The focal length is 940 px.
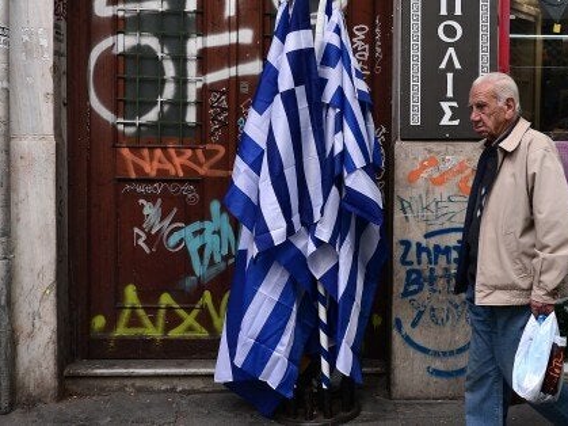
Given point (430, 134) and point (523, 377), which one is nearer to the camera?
point (523, 377)

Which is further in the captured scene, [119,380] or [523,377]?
[119,380]

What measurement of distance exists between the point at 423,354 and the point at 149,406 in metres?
1.62

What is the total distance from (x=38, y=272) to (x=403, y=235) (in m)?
2.10

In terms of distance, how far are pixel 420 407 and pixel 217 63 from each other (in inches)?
93.9

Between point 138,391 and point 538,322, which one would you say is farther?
point 138,391

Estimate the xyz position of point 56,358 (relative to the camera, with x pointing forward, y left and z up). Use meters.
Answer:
(5.47, 1.32, -0.84)

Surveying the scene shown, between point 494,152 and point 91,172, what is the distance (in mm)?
2650

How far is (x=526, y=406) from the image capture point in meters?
5.43

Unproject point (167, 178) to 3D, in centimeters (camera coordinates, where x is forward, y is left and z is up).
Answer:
(573, 71, 21)

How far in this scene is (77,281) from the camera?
5754 mm

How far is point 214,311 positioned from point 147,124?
4.01 ft

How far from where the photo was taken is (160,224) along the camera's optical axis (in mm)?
5776

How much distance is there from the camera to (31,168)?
5361 mm

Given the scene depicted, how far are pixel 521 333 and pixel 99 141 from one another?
9.49 ft

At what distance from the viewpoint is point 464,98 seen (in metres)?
5.40

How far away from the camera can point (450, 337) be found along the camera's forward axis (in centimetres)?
547

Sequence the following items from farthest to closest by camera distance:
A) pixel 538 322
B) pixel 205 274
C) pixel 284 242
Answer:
pixel 205 274
pixel 284 242
pixel 538 322

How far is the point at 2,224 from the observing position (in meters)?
5.27

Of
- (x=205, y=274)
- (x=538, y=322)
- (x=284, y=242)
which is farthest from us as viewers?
(x=205, y=274)

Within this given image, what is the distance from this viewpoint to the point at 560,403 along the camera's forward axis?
4.25 metres

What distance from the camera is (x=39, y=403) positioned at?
5.49 meters

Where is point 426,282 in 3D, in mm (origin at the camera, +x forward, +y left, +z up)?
(5452, -830, -407)
